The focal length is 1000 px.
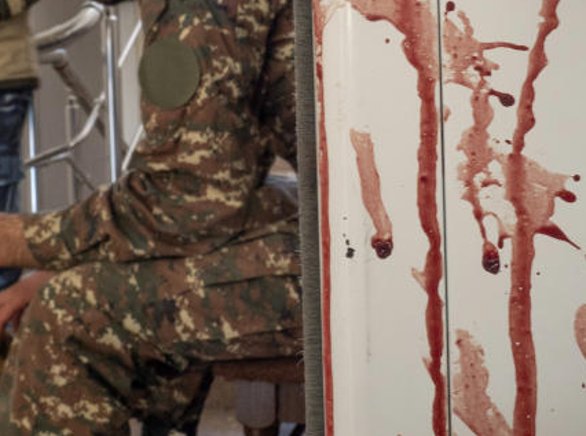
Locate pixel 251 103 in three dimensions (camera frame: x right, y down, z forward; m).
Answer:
(-0.05, -0.13, 1.12)

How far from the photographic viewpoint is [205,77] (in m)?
1.05

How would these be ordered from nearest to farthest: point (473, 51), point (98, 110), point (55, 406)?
point (473, 51) < point (55, 406) < point (98, 110)

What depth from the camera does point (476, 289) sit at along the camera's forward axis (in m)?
0.56

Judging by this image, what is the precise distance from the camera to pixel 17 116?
200 centimetres

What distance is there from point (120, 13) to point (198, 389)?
57.7 inches

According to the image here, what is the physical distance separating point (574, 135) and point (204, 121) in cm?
57

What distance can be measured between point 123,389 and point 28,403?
0.11 m

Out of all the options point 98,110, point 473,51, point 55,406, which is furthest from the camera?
point 98,110

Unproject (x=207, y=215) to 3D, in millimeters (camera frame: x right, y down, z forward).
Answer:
(-93, -3, 1082)

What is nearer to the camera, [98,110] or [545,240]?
[545,240]

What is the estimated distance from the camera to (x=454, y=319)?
1.84ft

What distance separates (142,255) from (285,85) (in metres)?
0.25

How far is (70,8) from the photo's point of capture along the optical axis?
442cm

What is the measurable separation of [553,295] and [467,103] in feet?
0.37

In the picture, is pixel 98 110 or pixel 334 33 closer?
pixel 334 33

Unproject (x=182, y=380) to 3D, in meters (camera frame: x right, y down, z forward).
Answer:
(-0.13, 0.19, 1.18)

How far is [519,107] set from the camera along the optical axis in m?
0.54

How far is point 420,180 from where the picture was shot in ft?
1.80

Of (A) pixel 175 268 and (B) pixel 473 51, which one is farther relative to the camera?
(A) pixel 175 268

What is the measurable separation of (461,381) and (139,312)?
58 cm

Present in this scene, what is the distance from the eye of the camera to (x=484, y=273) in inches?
21.9

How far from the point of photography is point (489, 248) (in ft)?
1.82
